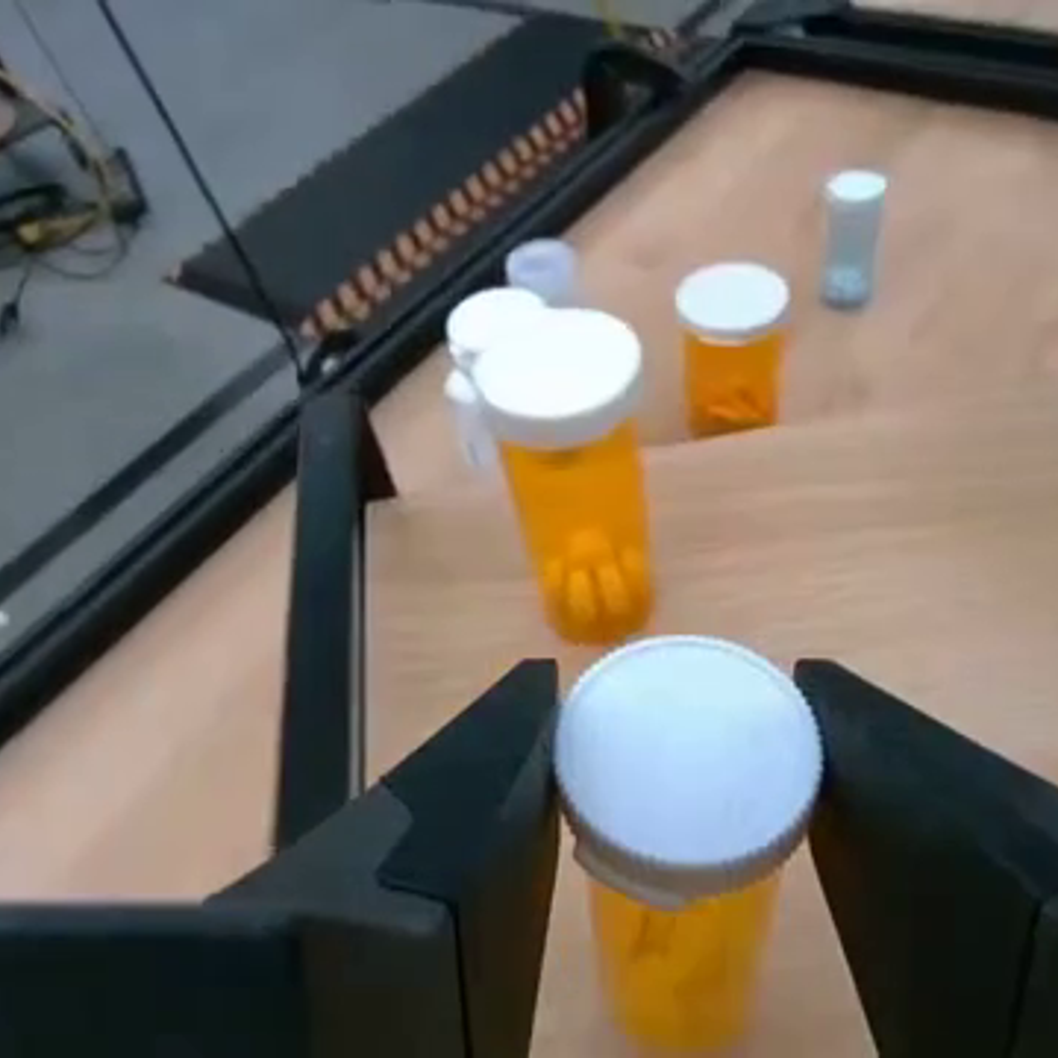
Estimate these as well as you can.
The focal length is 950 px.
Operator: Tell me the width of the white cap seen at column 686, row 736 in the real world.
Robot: 25 mm.
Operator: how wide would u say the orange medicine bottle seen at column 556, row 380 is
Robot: 22 mm.
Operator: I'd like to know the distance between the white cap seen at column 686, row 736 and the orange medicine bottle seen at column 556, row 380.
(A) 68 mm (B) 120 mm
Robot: (A) 68 mm
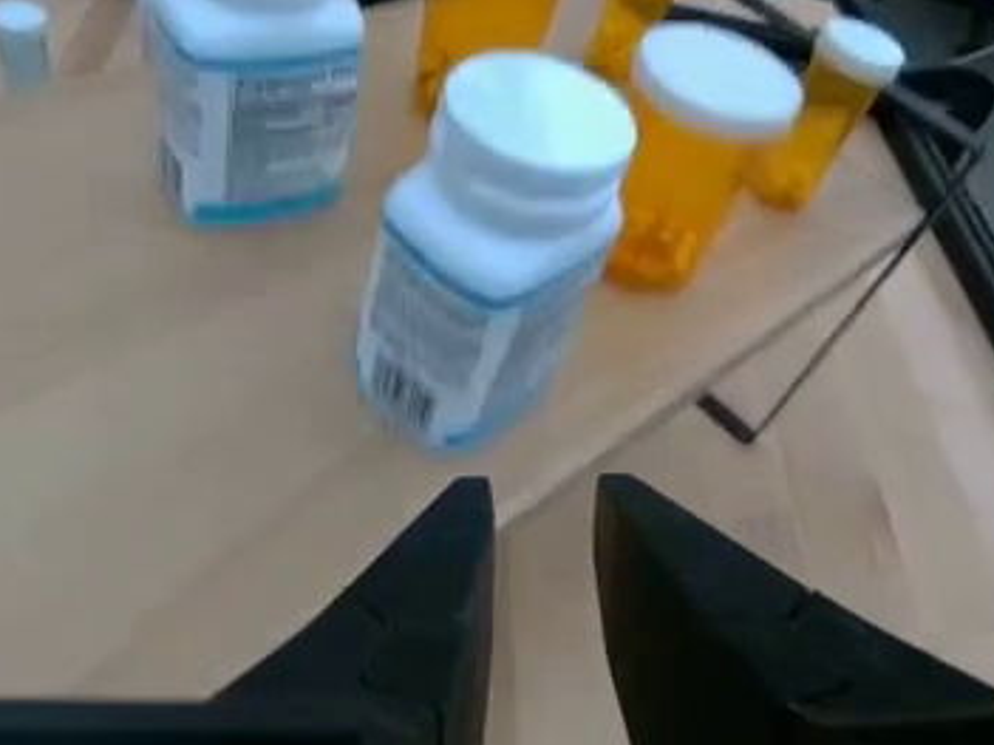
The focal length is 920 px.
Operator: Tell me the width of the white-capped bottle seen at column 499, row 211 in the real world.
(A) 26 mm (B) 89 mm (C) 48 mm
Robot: (C) 48 mm
